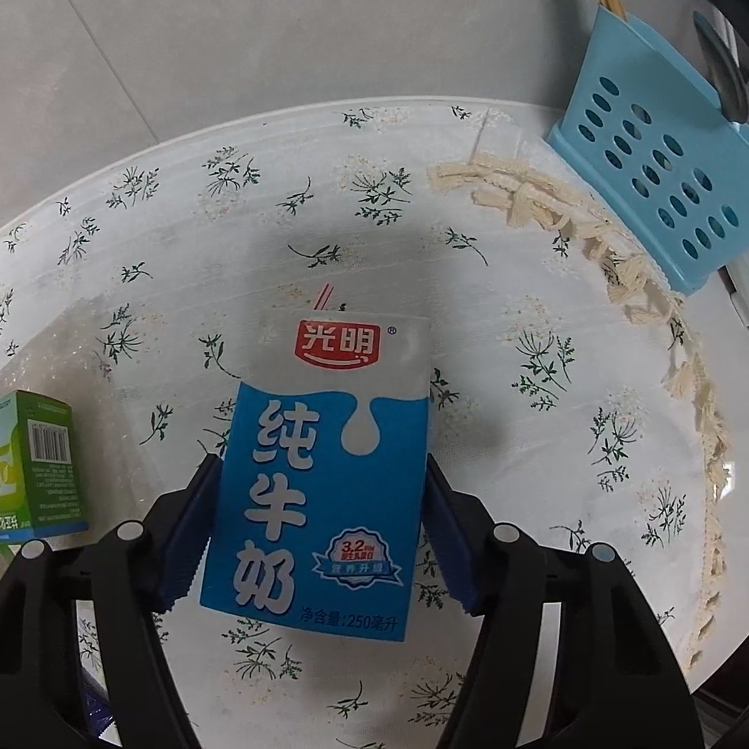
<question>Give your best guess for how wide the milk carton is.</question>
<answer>About 2.4 inches</answer>
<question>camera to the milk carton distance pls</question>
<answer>About 4.1 inches</answer>
